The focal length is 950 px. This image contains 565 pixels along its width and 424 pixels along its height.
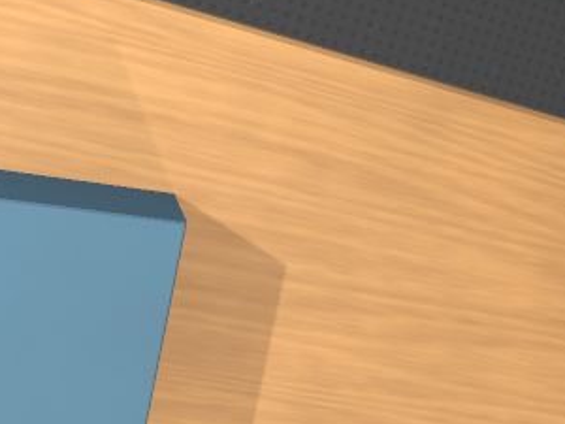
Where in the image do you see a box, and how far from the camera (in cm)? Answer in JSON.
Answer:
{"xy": [59, 321], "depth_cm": 32.6}

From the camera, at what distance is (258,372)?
0.393m

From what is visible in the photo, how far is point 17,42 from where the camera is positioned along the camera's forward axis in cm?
33.8

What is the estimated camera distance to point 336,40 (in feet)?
4.087

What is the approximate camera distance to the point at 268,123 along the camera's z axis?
0.365 meters

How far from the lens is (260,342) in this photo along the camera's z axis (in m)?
0.389

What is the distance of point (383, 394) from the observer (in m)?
0.409
